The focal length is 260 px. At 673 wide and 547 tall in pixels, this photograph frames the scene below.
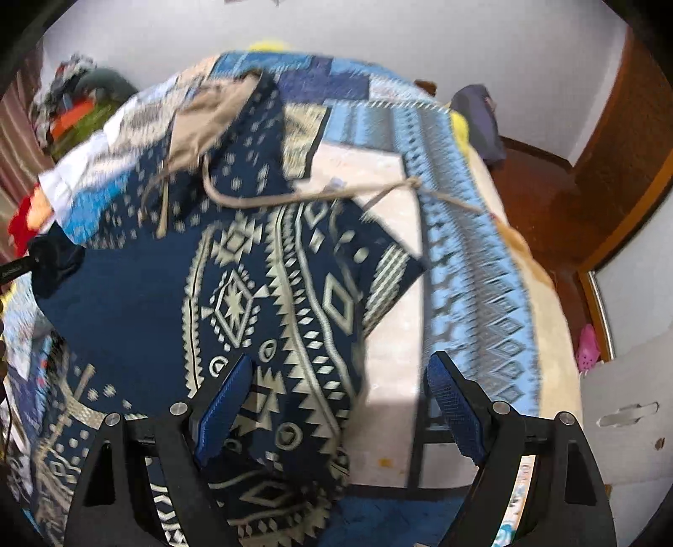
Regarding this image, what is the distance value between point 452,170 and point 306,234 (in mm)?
211

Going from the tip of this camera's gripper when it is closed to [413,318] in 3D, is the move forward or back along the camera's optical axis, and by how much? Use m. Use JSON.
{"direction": "forward", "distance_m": 0.022}

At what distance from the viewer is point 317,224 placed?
0.160 metres

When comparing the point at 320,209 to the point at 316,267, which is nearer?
the point at 316,267

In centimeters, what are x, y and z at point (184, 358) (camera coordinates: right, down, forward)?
(-10.0, 4.8, 13.9)

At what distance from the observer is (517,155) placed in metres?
1.248

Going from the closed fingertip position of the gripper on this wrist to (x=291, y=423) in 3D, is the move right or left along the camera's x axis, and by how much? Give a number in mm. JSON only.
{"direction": "left", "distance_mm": 22}

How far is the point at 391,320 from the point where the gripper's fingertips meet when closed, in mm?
41

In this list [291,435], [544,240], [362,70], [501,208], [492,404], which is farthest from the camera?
[544,240]

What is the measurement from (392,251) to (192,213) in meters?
0.191

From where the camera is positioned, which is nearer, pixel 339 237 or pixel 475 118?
pixel 339 237

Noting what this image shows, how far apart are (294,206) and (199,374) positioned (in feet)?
0.425

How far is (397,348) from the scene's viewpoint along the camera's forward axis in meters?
0.145

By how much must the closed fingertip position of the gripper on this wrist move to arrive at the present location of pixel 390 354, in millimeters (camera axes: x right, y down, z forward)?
(29, 4, 14)

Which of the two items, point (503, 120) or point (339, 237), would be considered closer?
point (339, 237)

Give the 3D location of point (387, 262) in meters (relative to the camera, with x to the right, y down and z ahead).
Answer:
(0.031, -0.014, 0.160)

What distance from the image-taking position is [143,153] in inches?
10.58

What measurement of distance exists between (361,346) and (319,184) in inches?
6.02

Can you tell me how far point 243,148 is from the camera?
0.786ft

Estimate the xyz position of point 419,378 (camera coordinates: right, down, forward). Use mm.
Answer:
(46, 54, 135)

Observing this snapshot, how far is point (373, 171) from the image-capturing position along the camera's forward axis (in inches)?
9.20

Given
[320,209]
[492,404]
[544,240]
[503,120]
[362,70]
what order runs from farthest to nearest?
[503,120] > [544,240] > [362,70] > [320,209] > [492,404]

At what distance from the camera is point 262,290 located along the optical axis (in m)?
0.141

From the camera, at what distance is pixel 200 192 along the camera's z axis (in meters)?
0.218

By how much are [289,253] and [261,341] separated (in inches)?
2.14

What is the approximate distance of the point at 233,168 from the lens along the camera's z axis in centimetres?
23.0

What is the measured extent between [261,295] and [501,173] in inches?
59.96
